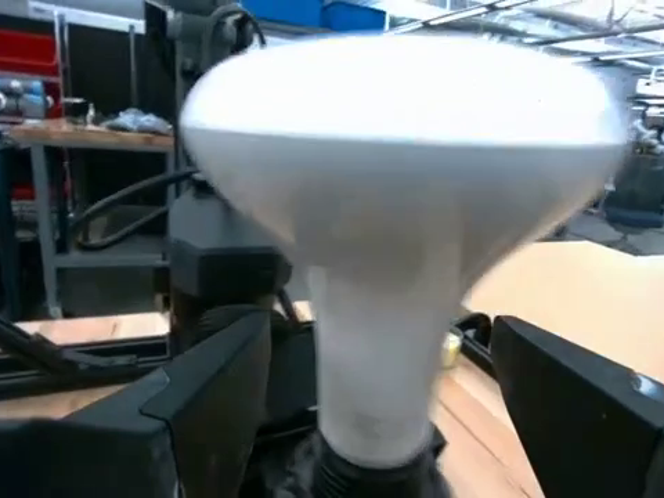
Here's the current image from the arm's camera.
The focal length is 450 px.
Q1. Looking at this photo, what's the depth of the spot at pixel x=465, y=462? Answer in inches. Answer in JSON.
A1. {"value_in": 16.4}

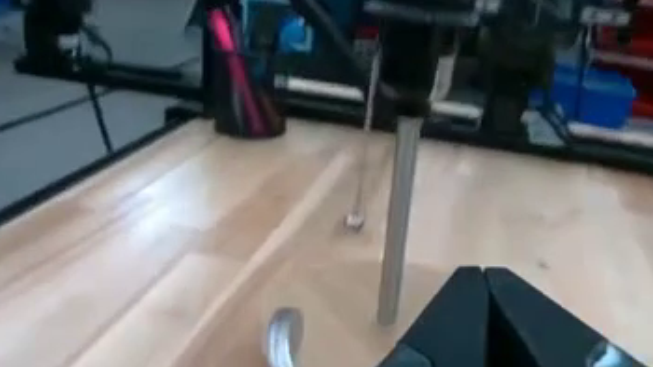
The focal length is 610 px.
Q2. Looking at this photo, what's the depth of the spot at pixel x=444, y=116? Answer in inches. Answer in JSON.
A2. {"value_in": 29.1}

